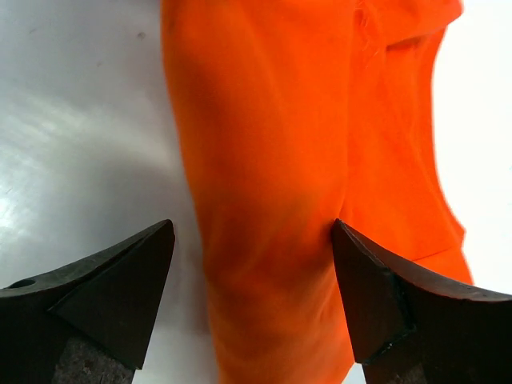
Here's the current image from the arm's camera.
The off-center distance of the orange cloth at (301, 98) from the gripper centerline is 22mm to the right.
Along the tool axis, the orange cloth at (301, 98) sits beyond the tool tip by 36mm.
